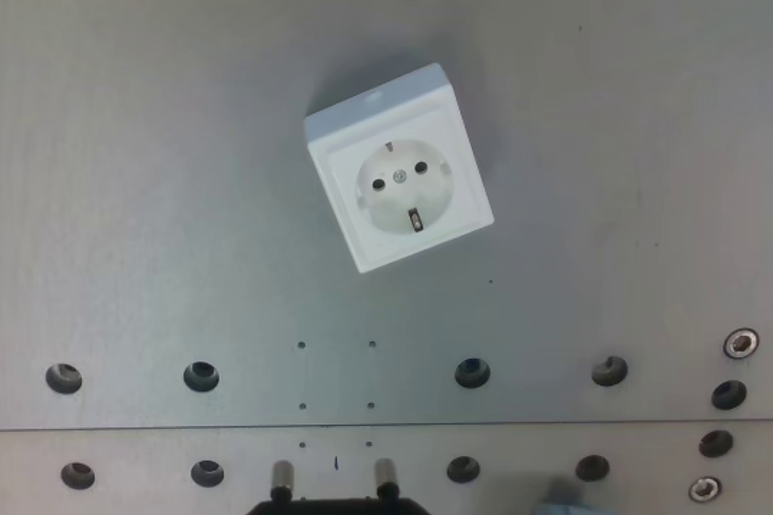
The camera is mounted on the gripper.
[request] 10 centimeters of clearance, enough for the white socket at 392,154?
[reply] Yes
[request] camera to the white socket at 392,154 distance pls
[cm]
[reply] 36.1 centimeters
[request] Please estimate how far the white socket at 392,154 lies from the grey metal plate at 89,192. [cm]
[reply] 14.4 centimeters
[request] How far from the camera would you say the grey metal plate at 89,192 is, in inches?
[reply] 16.0 inches
